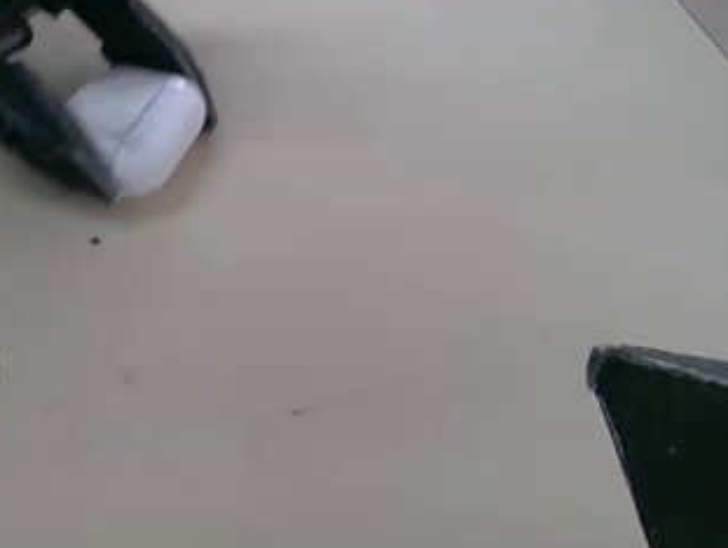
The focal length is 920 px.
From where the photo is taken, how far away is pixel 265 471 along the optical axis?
0.234 metres

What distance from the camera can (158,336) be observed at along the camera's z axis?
0.256 meters

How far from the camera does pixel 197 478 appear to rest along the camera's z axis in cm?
22.9

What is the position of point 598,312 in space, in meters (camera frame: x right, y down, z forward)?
(0.070, 0.012, 0.289)

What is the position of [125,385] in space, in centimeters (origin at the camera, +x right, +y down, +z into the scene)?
(-6.5, 3.0, 24.4)

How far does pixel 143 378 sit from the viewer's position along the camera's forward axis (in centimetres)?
24.6

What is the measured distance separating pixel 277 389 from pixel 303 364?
12mm

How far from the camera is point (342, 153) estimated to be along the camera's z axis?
0.319 m

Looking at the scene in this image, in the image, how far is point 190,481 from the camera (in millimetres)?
228

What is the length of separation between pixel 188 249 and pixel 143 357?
0.043m

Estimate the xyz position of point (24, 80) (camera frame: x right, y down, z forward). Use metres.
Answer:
(-0.107, -0.061, 0.278)

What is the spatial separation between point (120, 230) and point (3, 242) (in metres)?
0.036

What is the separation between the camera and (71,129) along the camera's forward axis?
10.97 inches

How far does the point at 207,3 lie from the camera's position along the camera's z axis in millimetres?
363

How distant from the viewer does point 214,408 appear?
244mm
